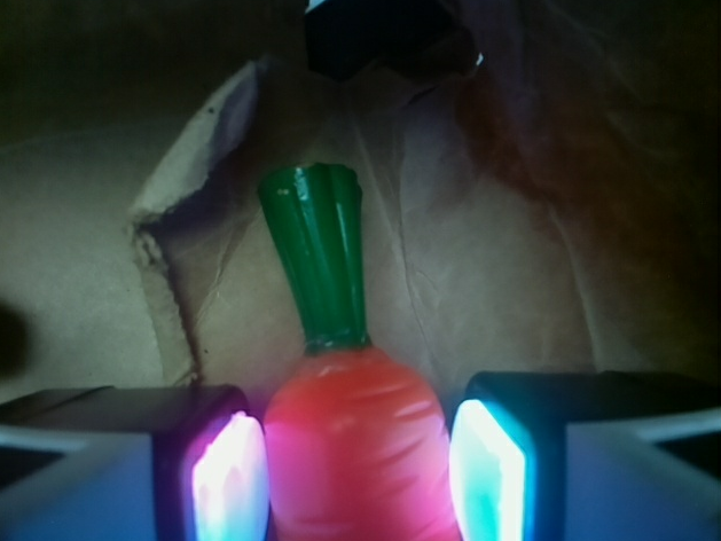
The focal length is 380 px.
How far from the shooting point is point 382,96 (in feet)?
0.277

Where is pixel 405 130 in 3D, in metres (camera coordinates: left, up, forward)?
(-0.010, 0.031, 0.084)

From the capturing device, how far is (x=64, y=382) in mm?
61

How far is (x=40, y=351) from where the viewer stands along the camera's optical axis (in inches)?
2.40

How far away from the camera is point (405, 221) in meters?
0.082

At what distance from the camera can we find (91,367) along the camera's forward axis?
6.3 cm

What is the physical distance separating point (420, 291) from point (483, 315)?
1.5 centimetres

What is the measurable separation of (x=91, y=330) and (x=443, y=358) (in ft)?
0.224

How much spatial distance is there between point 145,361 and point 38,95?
0.060 meters

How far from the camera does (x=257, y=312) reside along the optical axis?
0.072 meters

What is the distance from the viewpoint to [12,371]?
0.059 m

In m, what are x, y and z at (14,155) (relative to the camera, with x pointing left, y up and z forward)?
(0.069, 0.023, 0.067)

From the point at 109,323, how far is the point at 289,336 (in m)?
0.033

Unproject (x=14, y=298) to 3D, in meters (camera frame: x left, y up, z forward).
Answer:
(0.063, -0.005, 0.062)

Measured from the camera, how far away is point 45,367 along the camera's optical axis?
61mm

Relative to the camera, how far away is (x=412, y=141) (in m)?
0.084

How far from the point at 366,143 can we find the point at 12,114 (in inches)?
2.94
